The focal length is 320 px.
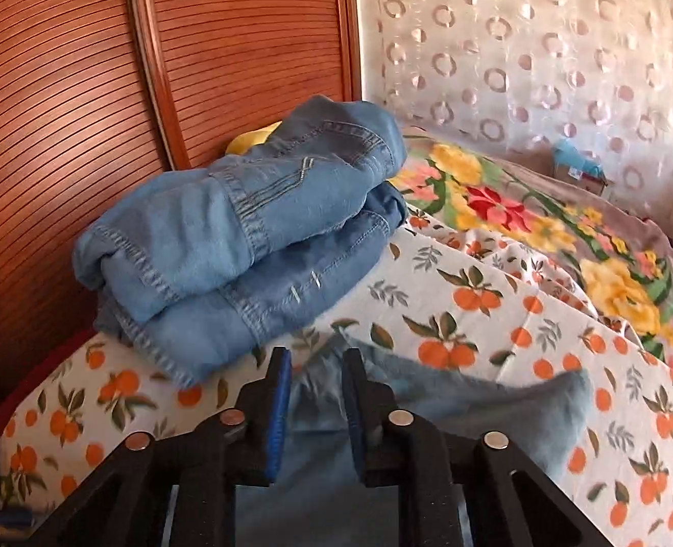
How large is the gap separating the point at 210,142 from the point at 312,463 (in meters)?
0.762

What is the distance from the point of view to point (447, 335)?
0.211 metres

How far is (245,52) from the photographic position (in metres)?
0.650

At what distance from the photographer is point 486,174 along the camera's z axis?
95.5 centimetres

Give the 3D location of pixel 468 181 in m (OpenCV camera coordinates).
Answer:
(0.421, -0.291, 0.922)

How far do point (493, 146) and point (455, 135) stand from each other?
240mm

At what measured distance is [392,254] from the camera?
10.92 inches

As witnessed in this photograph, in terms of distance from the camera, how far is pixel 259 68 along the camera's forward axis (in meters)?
0.705

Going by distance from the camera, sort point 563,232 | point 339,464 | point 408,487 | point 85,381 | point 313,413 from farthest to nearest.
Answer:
1. point 563,232
2. point 85,381
3. point 313,413
4. point 339,464
5. point 408,487

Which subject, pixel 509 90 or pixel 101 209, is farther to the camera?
pixel 509 90

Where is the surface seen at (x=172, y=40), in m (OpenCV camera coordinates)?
(-0.347, -0.513, 0.485)

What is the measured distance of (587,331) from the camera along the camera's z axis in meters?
0.199

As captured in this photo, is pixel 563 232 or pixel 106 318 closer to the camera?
pixel 106 318

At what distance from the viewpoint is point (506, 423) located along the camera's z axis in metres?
0.142

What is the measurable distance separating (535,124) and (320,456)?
6.131 feet

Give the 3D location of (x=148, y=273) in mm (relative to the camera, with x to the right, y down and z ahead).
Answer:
(-120, 0, 179)

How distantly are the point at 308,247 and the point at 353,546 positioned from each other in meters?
0.203

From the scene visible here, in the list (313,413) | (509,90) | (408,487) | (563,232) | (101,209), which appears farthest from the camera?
(509,90)

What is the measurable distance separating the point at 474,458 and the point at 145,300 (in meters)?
0.201

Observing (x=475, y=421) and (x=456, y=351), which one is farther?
(x=456, y=351)

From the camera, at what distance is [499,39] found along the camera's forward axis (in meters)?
1.166

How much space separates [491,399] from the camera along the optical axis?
163 millimetres

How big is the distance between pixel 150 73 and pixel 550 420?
795mm
